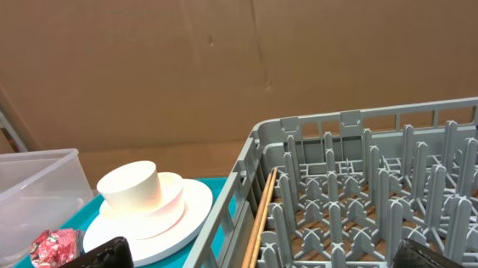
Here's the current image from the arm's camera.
Does the red wrapper lie left or right of the jaws? Answer: left
Would the red wrapper remain out ahead of the end effector after it moves 100 millimeters forward? Answer yes or no. Answer: yes
